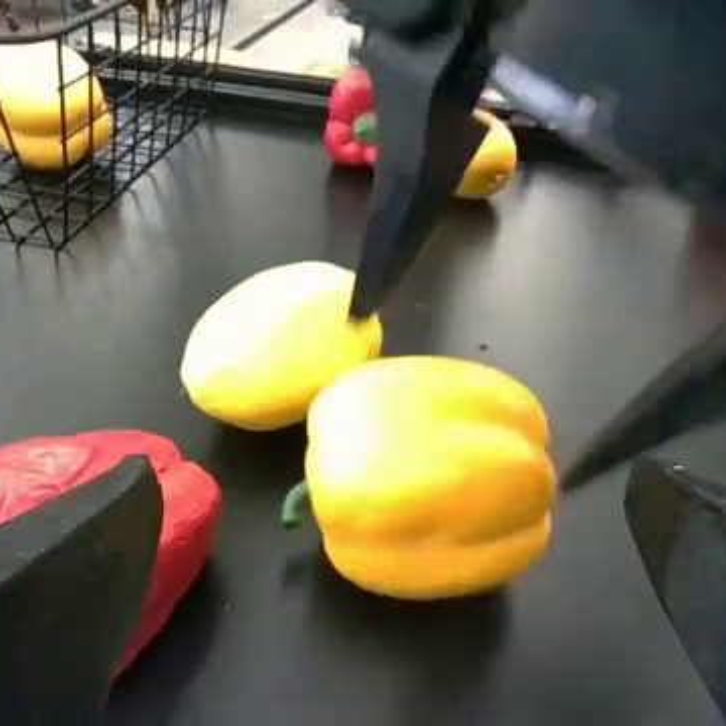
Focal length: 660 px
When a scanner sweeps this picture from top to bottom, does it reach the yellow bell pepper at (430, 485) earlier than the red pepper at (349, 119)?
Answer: no
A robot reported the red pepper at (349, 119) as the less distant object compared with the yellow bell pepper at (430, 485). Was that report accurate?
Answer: no
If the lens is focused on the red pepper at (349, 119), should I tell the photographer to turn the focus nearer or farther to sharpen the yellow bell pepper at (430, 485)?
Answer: nearer
